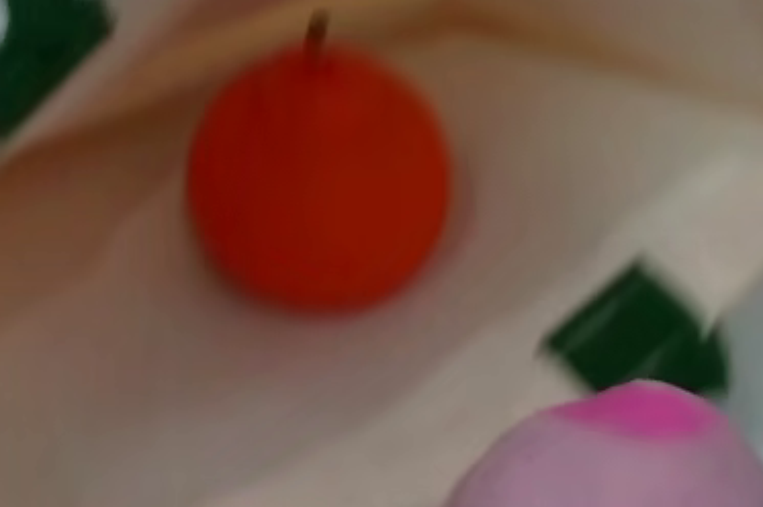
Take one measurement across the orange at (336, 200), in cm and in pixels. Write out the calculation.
True size ~ 8.5 cm
Edge pixels: (224, 88), (413, 277)
Size in the image = sqrt((413 - 224)**2 + (277 - 88)**2) = 267 px
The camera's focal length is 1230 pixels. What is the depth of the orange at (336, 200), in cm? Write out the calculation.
Distance from the camera = focal length * true size / size in the image = 1230 * 8.5 / 267 = 39.2 cm
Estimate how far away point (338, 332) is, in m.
0.390
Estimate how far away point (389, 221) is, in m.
0.385
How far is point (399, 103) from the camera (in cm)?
39.4
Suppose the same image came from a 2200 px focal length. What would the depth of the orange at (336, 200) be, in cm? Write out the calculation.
Distance from the camera = focal length * true size / size in the image = 2200 * 8.5 / 267 = 70.0 cm
